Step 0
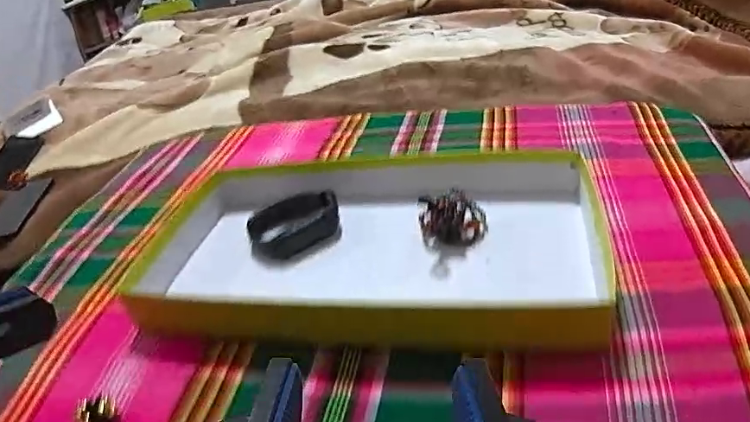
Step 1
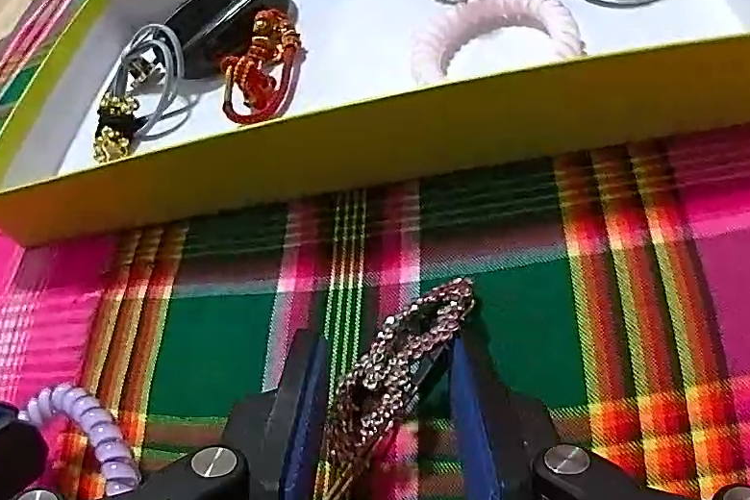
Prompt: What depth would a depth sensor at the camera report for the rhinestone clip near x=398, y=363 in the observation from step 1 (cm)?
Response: about 12.2 centimeters

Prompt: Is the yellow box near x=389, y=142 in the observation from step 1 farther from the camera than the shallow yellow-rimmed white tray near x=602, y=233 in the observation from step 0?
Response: no

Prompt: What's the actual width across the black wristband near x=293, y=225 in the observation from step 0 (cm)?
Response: about 6.5 centimeters

